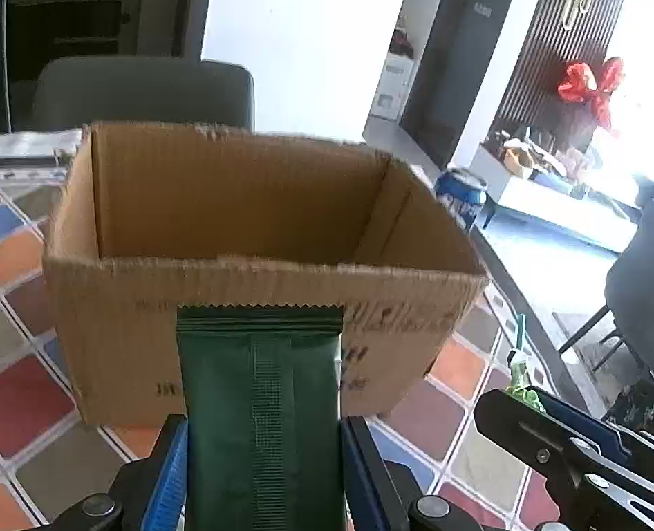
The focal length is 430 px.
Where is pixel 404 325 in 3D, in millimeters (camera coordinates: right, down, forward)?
(43, 32, 231)

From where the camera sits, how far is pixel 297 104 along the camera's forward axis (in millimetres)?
1369

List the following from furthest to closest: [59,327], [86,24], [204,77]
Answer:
1. [86,24]
2. [204,77]
3. [59,327]

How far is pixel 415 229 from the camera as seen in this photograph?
30.5 cm

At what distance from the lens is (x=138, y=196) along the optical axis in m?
0.285

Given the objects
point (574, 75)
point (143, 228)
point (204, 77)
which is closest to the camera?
point (143, 228)

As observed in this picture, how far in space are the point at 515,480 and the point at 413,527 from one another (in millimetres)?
295

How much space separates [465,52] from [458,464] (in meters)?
3.291

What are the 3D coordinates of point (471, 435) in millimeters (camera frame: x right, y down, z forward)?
(125, 138, 323)

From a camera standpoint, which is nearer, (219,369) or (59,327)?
(219,369)

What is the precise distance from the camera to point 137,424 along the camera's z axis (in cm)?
24.1

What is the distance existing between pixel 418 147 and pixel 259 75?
2.177 metres

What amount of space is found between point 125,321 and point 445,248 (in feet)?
0.648

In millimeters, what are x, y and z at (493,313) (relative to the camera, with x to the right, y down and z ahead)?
(194, 50, 466)

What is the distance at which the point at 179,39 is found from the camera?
3.853ft

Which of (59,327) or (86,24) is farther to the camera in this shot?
(86,24)

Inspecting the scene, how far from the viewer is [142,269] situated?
0.161m

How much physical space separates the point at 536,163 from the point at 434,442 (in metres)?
2.288

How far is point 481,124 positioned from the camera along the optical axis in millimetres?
2468

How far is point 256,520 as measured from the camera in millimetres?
95

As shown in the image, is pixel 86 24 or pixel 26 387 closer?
pixel 26 387

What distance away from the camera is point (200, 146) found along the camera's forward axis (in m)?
0.278

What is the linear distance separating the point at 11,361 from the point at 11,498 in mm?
111
